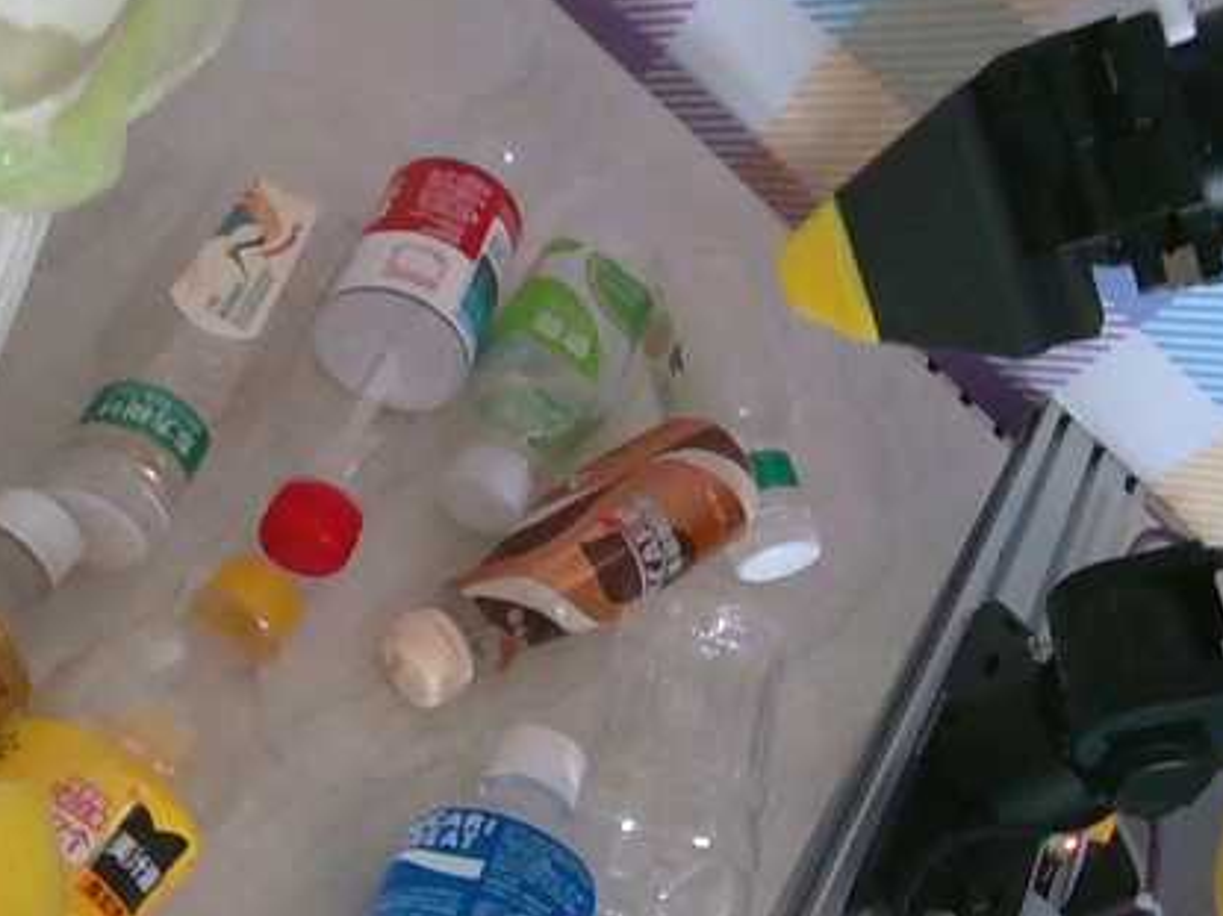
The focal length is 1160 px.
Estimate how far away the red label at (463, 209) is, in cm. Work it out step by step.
True size ≈ 5.6 cm
Edges: (391, 191), (519, 224)
Size in the image = √((519 − 391)² + (224 − 191)²) = 132 px
Distance from the camera = focal length × true size / size in the image = 1160 × 5.6 / 132 = 49.2 cm
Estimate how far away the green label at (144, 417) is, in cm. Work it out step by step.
True size ≈ 3.8 cm
Edges: (97, 393), (207, 449)
Size in the image = √((207 − 97)² + (449 − 393)²) = 123 px
Distance from the camera = focal length × true size / size in the image = 1160 × 3.8 / 123 = 35.8 cm
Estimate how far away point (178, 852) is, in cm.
29.8
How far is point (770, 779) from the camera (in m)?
0.475
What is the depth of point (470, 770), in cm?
40.7
